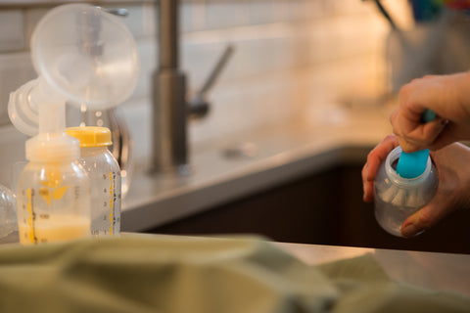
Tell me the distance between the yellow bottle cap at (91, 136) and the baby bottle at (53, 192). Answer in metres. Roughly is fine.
0.09 m
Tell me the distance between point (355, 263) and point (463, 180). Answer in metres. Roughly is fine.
0.26 m
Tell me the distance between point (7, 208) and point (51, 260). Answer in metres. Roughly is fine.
0.23 m
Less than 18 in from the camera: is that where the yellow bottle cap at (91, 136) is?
nope
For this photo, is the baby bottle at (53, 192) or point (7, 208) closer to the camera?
the baby bottle at (53, 192)
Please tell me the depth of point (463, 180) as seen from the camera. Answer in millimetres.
1101 mm
